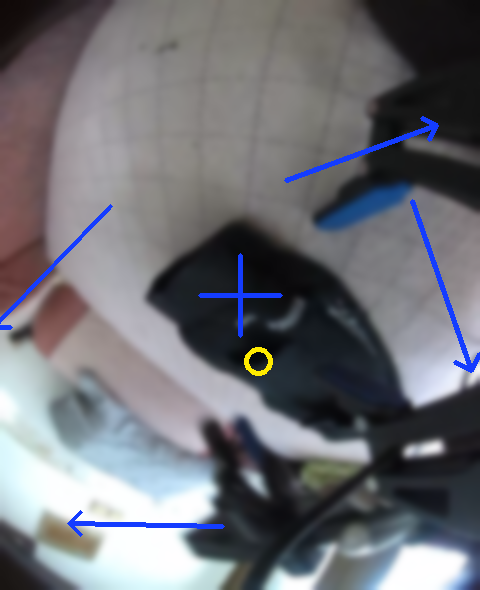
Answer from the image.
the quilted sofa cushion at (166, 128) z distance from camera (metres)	0.123
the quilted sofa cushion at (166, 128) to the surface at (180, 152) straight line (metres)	0.023
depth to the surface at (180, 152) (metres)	0.135
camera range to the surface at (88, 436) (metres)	0.449
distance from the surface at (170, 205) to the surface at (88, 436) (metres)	0.702
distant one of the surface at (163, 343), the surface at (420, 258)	surface at (163, 343)
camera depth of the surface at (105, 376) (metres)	0.508
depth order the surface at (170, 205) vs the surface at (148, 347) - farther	surface at (148, 347)
